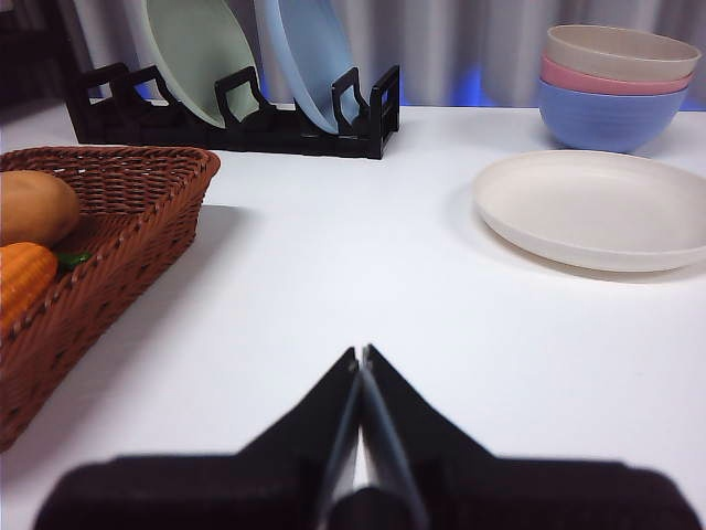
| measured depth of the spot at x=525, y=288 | 341mm |
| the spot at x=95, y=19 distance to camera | 767mm |
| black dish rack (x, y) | x=233, y=116 |
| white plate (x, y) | x=589, y=210 |
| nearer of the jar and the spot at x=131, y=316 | no jar in view |
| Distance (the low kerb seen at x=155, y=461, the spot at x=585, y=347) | can't see any low kerb |
